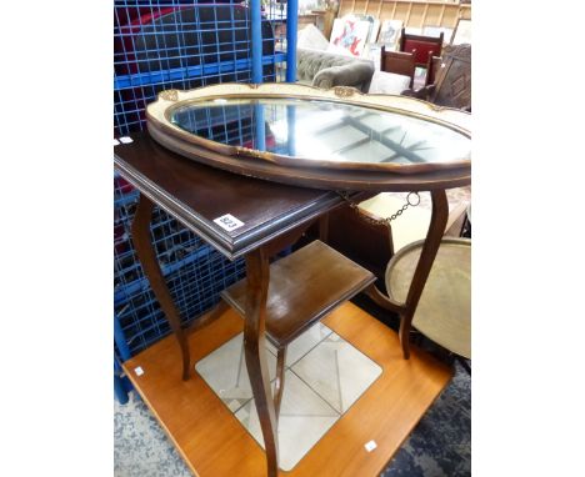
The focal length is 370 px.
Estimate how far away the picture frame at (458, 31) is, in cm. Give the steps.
Edge pixels: (460, 18), (460, 44)
Real size ≈ 25.7 cm
Size in pixels = 44 − 18 = 26 px
Depth = focal length × real size ÷ size in pixels = 370 × 25.7 ÷ 26 = 365.7 cm
